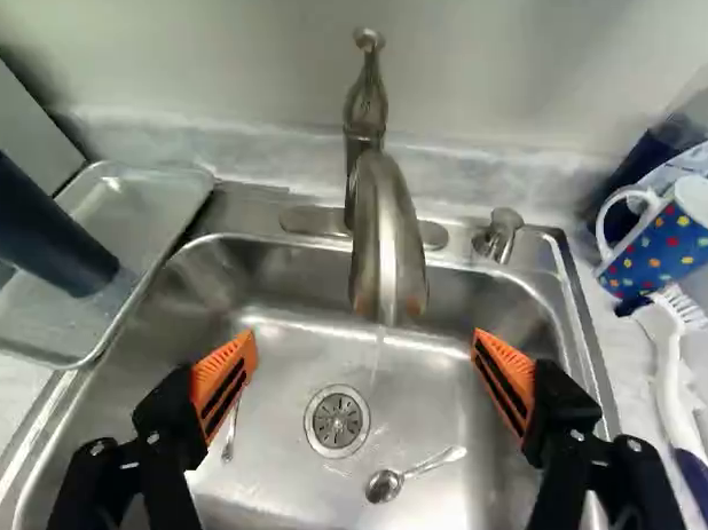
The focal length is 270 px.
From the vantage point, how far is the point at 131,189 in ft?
1.585

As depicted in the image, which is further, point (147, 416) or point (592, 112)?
point (592, 112)

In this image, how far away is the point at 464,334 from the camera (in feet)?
1.611

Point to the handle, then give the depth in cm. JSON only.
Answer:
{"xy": [366, 103], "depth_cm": 26.9}

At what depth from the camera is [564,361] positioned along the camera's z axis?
311mm

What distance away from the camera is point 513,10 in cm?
27.8

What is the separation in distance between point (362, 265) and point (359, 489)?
42.7 cm

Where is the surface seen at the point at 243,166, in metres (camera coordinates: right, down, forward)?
(-0.186, -0.165, 0.472)

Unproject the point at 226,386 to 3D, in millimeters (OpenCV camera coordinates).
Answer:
(-67, 64, 144)

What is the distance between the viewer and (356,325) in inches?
21.17

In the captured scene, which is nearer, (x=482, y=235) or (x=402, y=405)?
(x=482, y=235)

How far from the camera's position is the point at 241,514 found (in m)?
0.392

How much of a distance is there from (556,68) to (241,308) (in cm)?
59.4

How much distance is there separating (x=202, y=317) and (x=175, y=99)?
34.4 centimetres

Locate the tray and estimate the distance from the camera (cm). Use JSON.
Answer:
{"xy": [163, 206], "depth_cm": 45.4}

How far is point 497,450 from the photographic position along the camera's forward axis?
14.68 inches

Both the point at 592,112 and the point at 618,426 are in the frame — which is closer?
the point at 618,426

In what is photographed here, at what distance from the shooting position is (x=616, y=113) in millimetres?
333

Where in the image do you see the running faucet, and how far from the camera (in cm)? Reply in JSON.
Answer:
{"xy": [386, 245], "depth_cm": 15.6}

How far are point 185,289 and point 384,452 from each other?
415mm
